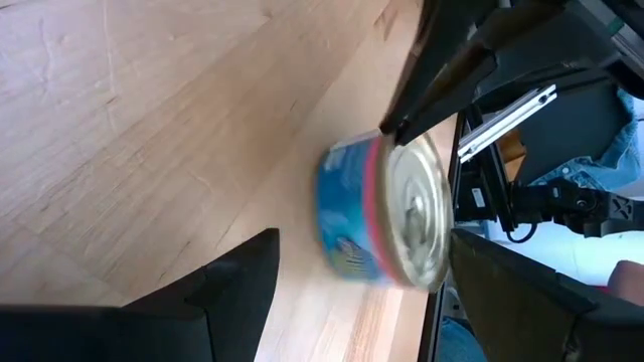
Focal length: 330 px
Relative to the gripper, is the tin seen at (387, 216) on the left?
No.
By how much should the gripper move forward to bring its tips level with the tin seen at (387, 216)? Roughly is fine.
0.02 m.
